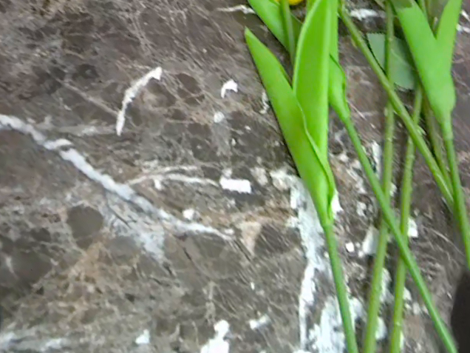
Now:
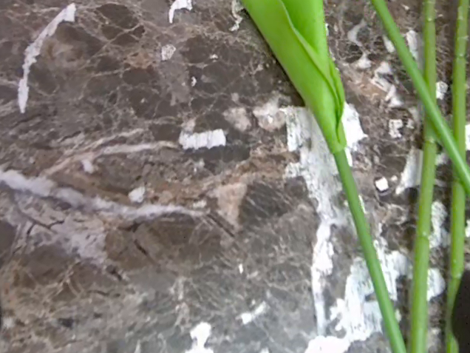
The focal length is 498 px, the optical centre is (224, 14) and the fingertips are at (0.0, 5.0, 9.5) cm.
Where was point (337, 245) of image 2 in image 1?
[318, 284]
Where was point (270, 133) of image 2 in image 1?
[280, 191]
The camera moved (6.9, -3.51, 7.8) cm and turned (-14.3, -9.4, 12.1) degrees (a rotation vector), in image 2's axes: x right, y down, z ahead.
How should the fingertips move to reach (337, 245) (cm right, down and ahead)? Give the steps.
Match in image 1: (318, 284)
Lens distortion: small
Corrected for the turn = (318, 284) rotated by (14.3, 9.4, -12.1) degrees = (434, 118)
Shift in y = 118 - 245 = -127 px
Pixels from centre = 118 - 14 = 104 px
Depth = (focal length · move down - pixels from centre · move ahead) / shift = (498 · (-3.51) - 104 · 7.8) / (-127) = (-1747.98 - 811.2) / (-127) = -2559.18 / (-127) = 20.2 cm
Right of the camera ≈ 4.6 cm
Down from the camera ≈ 8.8 cm
Offset = (right, down, depth) - fingertips = (4.6, 8.8, 20.2) - (0.0, 5.0, 9.5) = (4.6, 3.8, 10.7) cm
Between the fingers? no
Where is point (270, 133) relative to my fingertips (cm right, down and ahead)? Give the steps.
Match in image 1: (280, 191)
Lens distortion: small
Corrected for the turn = (280, 191) rotated by (14.3, 9.4, -12.1) degrees = (383, 41)
Shift in x = 383 - 270 = 113 px
Pixels from centre = 383 - 224 = 159 px
Depth = (focal length · move right - pixels from centre · move ahead) / shift = (498 · 6.9 - 159 · 7.8) / 113 = (3436.2 - 1240.2) / 113 = 2196 / 113 = 19.4 cm
Right of the camera ≈ 1.8 cm
Down from the camera ≈ 4.4 cm
Offset = (right, down, depth) - fingertips = (1.8, 4.4, 19.4) - (0.0, 5.0, 9.5) = (1.8, -0.6, 9.9) cm
Between the fingers? no
